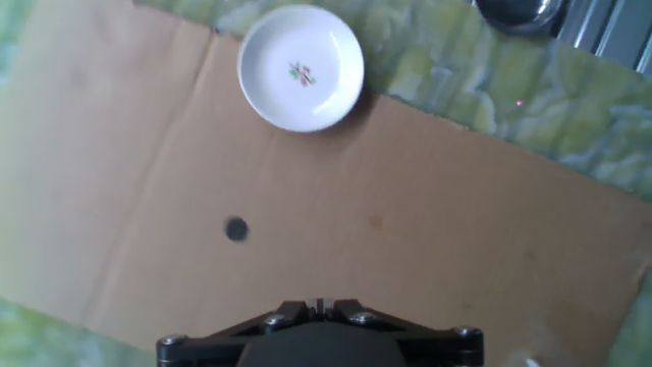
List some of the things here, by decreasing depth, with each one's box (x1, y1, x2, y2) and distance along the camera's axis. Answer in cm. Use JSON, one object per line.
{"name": "brown cardboard sheet", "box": [0, 0, 652, 366], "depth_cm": 39.5}
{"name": "white plate", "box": [238, 5, 364, 133], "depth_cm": 37.8}

